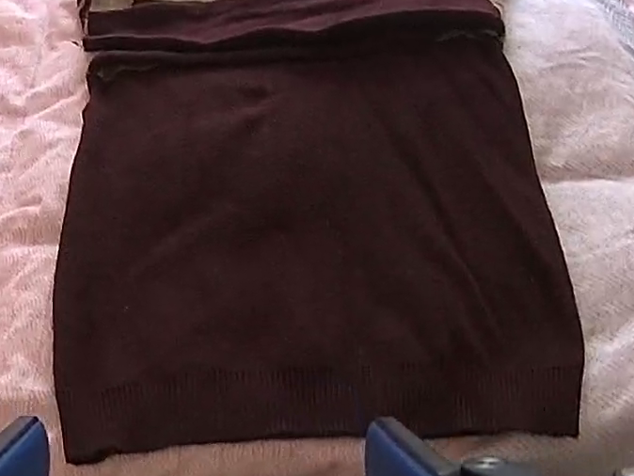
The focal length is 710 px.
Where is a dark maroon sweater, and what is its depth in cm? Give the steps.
Location: (313, 228)
Endpoints: (67, 198), (537, 171)
Size in pixels = √((537 − 67)² + (198 − 171)²) = 471 px
Real size ≈ 35.8 cm
Distance from the camera = focal length × real size / size in pixels = 710 × 35.8 / 471 = 54.0 cm
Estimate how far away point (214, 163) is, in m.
0.527
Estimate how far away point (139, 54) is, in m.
0.615
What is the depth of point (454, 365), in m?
0.433
